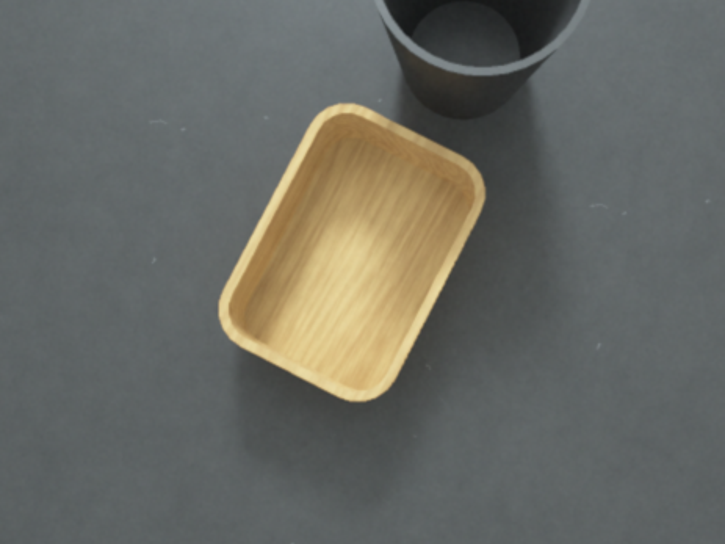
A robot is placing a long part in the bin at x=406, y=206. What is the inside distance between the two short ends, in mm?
108
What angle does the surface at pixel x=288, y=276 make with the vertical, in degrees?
90
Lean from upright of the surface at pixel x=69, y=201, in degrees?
90
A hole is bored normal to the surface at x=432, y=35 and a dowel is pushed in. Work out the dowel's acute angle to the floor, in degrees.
90
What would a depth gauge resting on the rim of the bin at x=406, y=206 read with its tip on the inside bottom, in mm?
34
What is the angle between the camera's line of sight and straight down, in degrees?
9
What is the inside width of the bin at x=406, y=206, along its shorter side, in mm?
75
